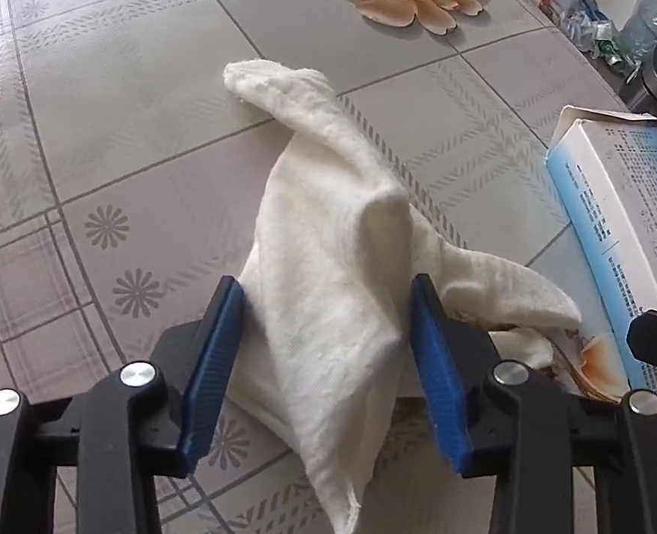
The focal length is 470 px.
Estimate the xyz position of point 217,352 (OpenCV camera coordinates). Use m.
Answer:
(-0.023, 0.019, 0.096)

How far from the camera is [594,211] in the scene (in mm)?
164

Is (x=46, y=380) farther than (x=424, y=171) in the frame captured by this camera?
No

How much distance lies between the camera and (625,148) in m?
0.165

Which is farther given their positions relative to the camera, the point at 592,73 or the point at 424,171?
the point at 592,73

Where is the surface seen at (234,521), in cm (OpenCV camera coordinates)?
(-2.5, 7.0, 11.1)

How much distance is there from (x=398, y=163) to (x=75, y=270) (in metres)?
0.120

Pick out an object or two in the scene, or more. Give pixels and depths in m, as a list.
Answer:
- tabletop [143,11]: 0.172 m

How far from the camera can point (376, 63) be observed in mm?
192

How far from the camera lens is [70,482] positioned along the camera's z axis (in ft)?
0.338

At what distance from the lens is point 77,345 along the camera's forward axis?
0.388 ft

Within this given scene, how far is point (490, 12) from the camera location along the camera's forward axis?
0.238 metres

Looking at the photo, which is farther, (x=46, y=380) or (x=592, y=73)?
(x=592, y=73)

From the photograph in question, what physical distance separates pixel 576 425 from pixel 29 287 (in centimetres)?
14.3

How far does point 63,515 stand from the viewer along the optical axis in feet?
0.322

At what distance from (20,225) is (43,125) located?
41mm

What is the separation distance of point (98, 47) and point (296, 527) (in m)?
0.187

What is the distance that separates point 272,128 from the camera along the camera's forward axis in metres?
0.164
